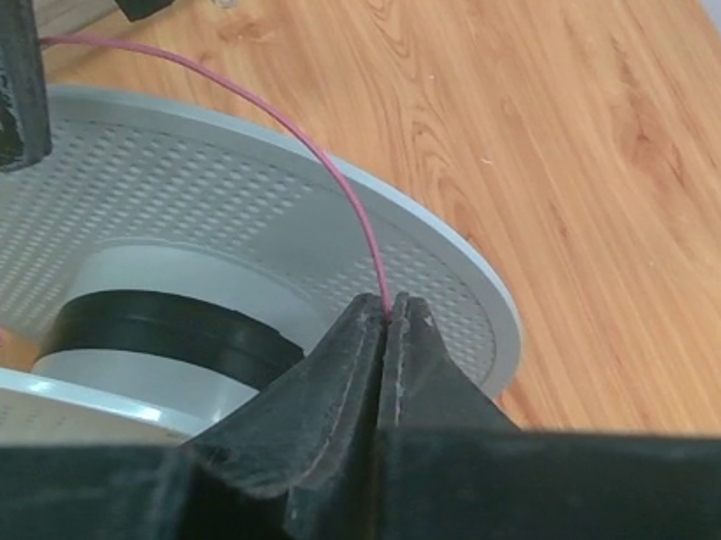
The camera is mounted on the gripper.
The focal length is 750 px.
Is distance camera to the surface at (x=716, y=109) smaller than 100 cm? Answer yes or no.
=> Yes
What's the distance to the surface at (x=390, y=206) from the camera position?
=> It's roughly 16.9 cm from the lens.
Find the difference in distance from the camera, the surface at (x=390, y=121) versus the surface at (x=409, y=398).
=> Around 34.2 cm deeper.
What's the range from the camera to the surface at (x=392, y=78)?
=> 45.0 cm from the camera.
Is the surface at (x=260, y=433) at a shallower depth than the surface at (x=667, y=198)? Answer yes or no.
=> Yes
